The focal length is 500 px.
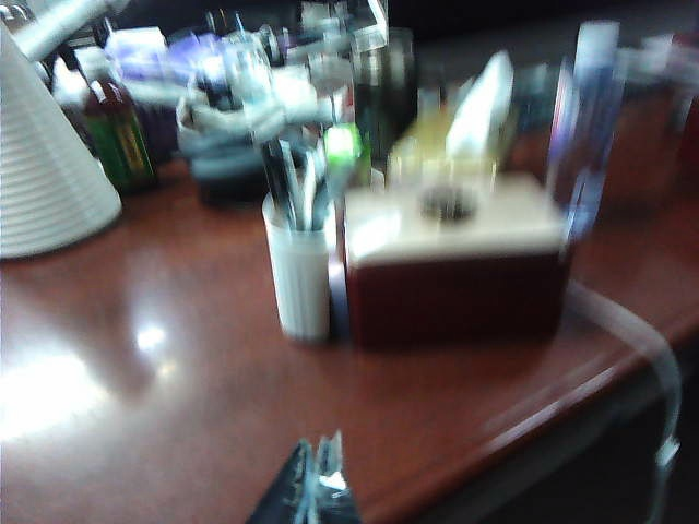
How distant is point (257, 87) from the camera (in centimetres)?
87.1

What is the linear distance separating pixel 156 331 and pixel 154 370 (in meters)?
0.048

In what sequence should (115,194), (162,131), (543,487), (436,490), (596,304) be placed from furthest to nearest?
(162,131) → (115,194) → (596,304) → (543,487) → (436,490)

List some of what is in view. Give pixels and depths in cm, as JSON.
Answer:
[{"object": "pen holder", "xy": [300, 274], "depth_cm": 35.2}]

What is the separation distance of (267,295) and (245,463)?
0.563ft

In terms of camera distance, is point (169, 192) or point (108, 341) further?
point (169, 192)

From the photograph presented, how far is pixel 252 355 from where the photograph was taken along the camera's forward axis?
0.384m

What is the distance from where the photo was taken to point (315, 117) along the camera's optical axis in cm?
72.2

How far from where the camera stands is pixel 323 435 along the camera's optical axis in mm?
320

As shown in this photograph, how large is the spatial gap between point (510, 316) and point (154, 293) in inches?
12.54

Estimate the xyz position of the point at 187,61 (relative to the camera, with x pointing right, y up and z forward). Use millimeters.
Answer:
(-350, 413, 1036)

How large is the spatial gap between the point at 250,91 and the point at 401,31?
320 mm

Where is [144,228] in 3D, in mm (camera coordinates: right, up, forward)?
(-243, 36, 573)

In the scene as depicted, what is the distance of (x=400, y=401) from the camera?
1.108ft

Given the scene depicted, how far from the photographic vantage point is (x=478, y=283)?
349mm

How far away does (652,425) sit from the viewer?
392 millimetres

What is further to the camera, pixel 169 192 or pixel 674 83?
pixel 674 83

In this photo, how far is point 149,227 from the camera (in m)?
0.575
